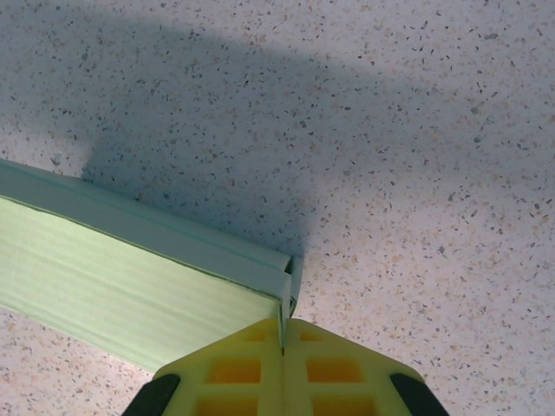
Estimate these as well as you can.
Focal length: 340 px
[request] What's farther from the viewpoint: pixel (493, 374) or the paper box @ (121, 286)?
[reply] Farther: pixel (493, 374)
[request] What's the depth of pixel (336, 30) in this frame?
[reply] 8.2 in, roughly.
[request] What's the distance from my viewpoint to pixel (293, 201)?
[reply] Depth: 8.3 in.
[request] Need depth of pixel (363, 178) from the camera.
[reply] Maybe 8.1 in.
